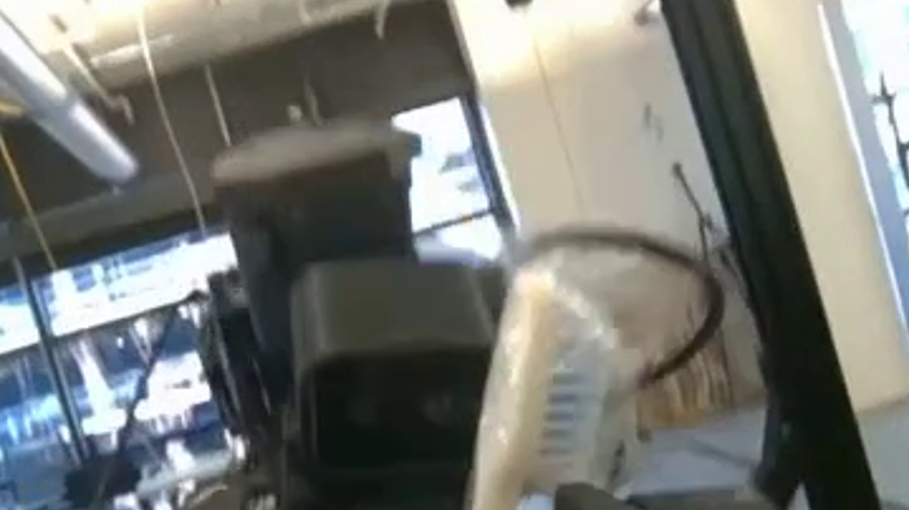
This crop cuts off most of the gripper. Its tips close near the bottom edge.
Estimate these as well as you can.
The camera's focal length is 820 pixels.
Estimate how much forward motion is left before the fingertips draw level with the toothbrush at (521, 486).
1.6 centimetres along the approach axis.
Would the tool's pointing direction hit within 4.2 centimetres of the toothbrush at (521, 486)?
Yes.
